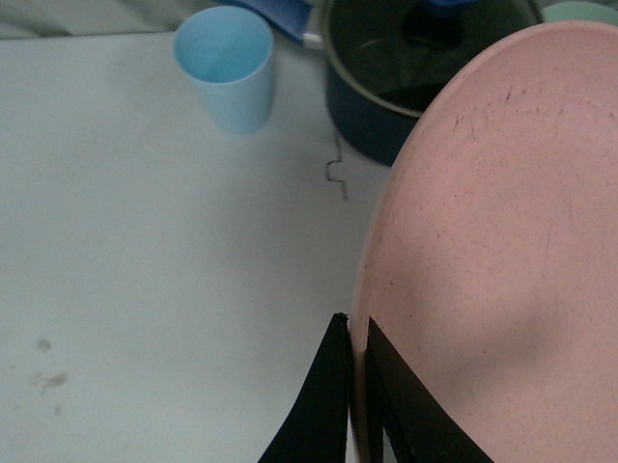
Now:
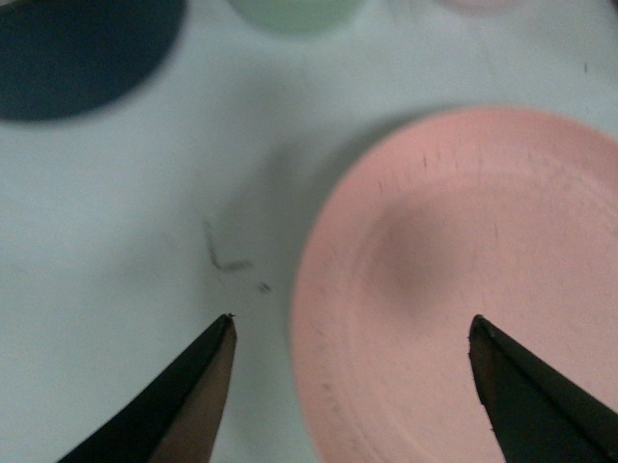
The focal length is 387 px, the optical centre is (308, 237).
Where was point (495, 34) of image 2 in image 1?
out of view
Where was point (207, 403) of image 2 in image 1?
on the gripper
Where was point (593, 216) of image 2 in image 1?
out of view
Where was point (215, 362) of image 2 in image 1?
on the gripper
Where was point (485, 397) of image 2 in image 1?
on the gripper
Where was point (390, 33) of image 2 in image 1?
out of view
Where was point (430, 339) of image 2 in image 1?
out of view
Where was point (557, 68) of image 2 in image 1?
out of view
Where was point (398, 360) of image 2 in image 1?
out of view
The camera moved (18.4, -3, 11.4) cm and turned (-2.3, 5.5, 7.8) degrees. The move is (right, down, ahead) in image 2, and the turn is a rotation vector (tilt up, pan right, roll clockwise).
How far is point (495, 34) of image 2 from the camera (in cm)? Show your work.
Same point in image 1: out of view, so can't triangulate
Estimated depth: about 27.7 cm
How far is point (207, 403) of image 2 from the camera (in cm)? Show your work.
Same point in image 1: it moves with the camera, so can't triangulate
Estimated depth: about 8.3 cm
